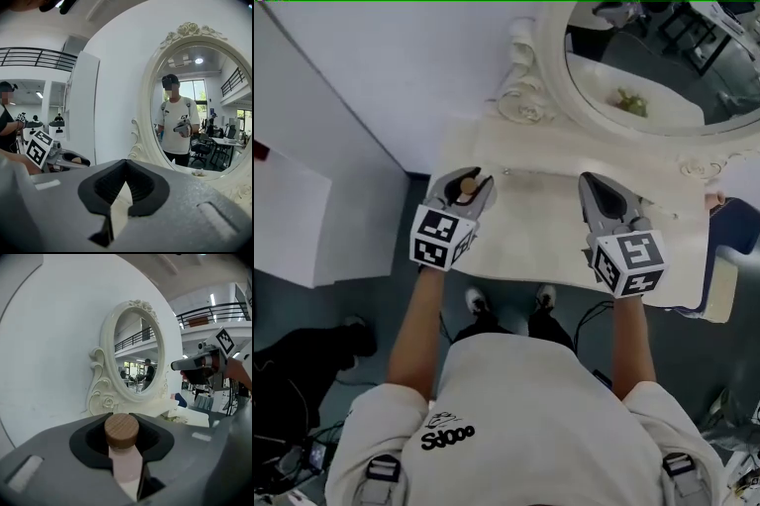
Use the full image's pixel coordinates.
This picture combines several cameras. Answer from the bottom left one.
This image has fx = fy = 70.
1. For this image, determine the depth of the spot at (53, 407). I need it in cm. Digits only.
21.7
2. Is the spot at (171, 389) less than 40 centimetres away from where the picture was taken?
No.
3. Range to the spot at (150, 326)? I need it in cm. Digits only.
51.6
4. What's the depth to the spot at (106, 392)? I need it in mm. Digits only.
321
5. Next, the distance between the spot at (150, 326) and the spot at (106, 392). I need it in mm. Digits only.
599
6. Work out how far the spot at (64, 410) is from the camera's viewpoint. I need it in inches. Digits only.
9.6
